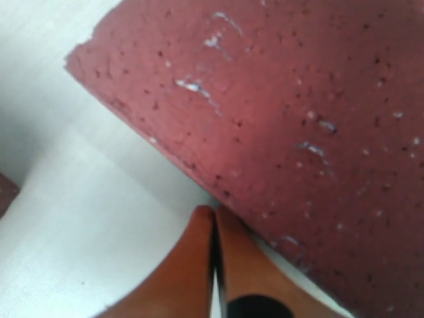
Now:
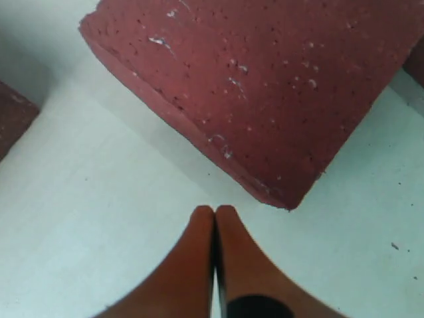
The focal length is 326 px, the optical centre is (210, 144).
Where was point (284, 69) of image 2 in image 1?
[395, 126]
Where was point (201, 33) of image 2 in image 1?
[260, 70]
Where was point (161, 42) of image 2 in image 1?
[196, 88]
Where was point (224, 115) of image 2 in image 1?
[299, 205]
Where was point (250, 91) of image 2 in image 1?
[340, 165]
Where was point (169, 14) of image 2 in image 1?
[208, 41]
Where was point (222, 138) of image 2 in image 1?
[295, 242]
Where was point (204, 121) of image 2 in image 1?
[265, 215]
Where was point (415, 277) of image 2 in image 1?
out of view
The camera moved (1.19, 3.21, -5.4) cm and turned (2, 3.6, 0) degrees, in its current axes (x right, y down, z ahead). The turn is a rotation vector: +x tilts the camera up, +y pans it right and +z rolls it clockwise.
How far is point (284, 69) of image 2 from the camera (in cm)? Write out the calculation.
In image 1: (395, 126)
Lens distortion: small
Corrected for the turn = (395, 126) rotated by (-2, -3.6, 0) degrees = (369, 138)
Shift in x = 369 − 284 = 85 px
Pixels from centre = 369 − 210 = 159 px
Depth = (focal length × move right − pixels from centre × move ahead) ÷ shift = (326 × 1.19 − 159 × (-5.4)) ÷ 85 = (387.94 − (-858.6)) ÷ 85 = 1246.54 ÷ 85 = 14.7 cm
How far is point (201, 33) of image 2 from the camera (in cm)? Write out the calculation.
In image 1: (260, 70)
Lens distortion: small
Corrected for the turn = (260, 70) rotated by (-2, -3.6, 0) degrees = (239, 82)
Shift in y = 82 − 33 = 49 px
Pixels from centre = 82 − 144 = -62 px
Depth = (focal length × move down − pixels from centre × move ahead) ÷ shift = (326 × 3.21 − (-62) × (-5.4)) ÷ 49 = (1046.46 − 334.8) ÷ 49 = 711.66 ÷ 49 = 14.5 cm
